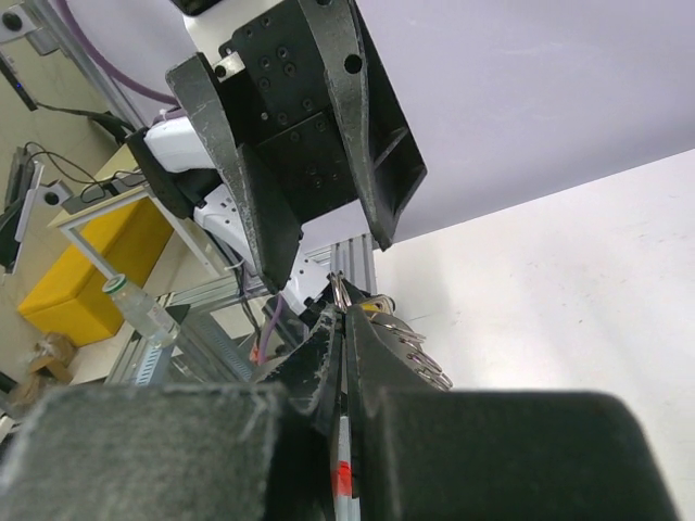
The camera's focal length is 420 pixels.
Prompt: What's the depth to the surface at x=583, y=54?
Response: 0.68 metres

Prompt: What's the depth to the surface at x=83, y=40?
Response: 0.63 metres

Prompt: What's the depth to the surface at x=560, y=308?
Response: 0.58 metres

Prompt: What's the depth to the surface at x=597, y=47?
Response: 0.67 metres

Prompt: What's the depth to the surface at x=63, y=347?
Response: 2.36 metres

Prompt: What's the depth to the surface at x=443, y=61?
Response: 0.68 metres

